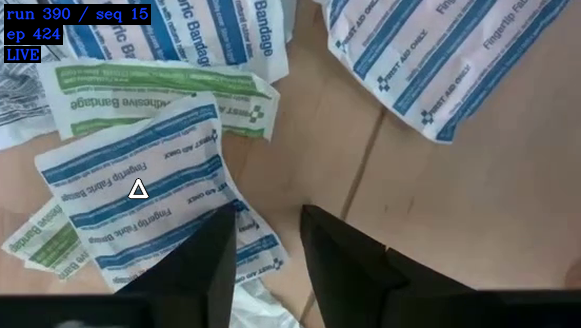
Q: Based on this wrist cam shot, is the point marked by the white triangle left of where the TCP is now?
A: Yes
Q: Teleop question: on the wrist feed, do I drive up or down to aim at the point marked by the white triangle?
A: Up
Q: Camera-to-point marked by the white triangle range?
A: Roughly 94 mm
